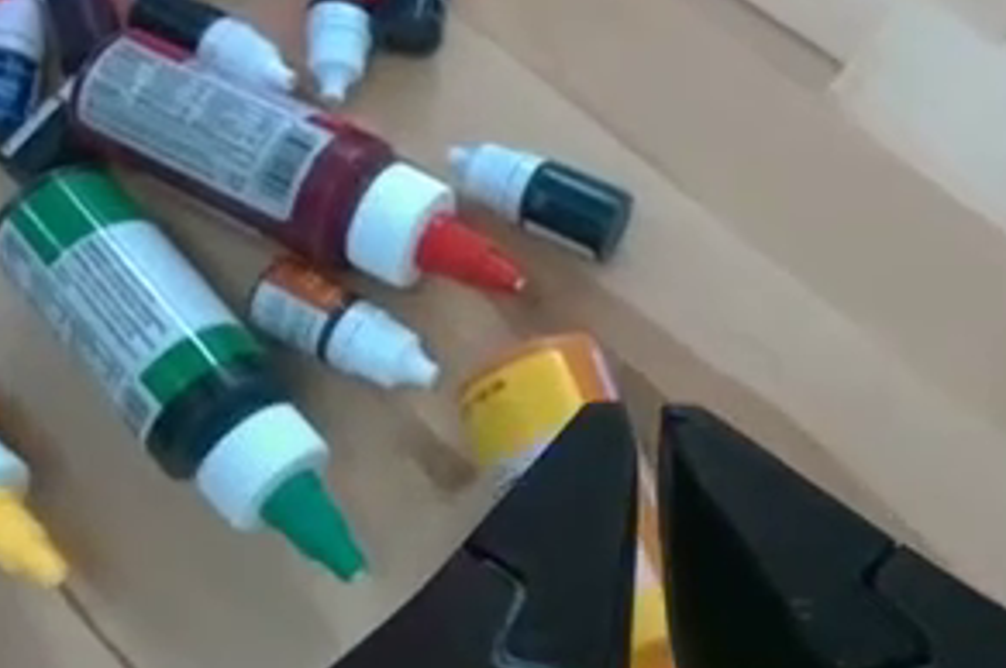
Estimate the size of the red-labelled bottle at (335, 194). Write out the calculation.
Physical size ≈ 12.2 cm
Edges: (86, 66), (518, 288)
Apparent size = √((518 − 86)² + (288 − 66)²) = 486 px
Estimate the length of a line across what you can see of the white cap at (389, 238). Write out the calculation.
Physical size ≈ 2.7 cm
Edges: (372, 276), (421, 173)
Apparent size = √((421 − 372)² + (276 − 173)²) = 114 px
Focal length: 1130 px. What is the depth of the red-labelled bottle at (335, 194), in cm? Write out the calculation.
Depth = focal length × physical size / apparent size = 1130 × 12.2 / 486 = 28.4 cm
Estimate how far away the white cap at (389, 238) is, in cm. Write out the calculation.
Depth = focal length × physical size / apparent size = 1130 × 2.7 / 114 = 26.8 cm
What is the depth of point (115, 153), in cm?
27.7
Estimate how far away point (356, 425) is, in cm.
27.7
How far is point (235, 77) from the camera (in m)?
0.29
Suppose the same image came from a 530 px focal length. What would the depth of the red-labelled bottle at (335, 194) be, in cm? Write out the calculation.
Depth = focal length × physical size / apparent size = 530 × 12.2 / 486 = 13.3 cm
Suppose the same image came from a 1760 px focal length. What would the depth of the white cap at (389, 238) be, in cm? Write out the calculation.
Depth = focal length × physical size / apparent size = 1760 × 2.7 / 114 = 41.7 cm
